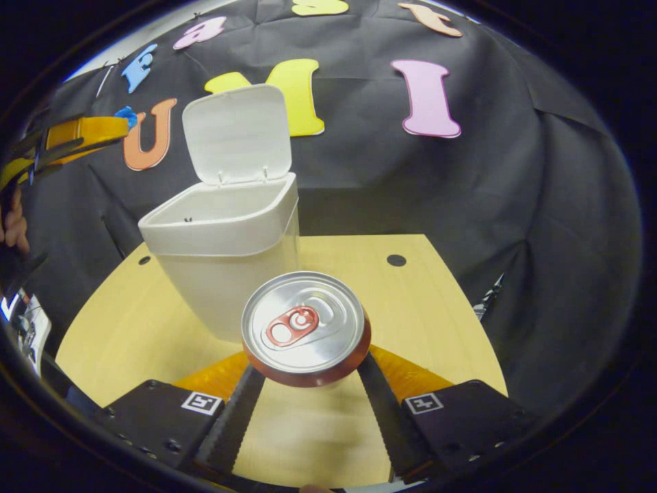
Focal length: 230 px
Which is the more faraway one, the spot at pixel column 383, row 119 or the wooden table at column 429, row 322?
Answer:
spot at pixel column 383, row 119
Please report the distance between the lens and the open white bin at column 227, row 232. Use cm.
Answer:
20.6
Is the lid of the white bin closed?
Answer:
No, it is open.
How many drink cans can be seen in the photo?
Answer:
There is one drink can.
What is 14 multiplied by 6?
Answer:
14 multiplied by 6 is 84.
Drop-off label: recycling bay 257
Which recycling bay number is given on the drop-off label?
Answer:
The label gives recycling bay 257.
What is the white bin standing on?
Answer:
The white bin is standing on a light wooden table.
